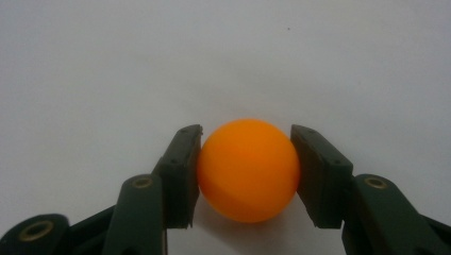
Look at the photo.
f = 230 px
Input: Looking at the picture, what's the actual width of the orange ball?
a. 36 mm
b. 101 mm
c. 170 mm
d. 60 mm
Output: a.
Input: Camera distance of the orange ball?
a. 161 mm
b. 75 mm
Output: b.
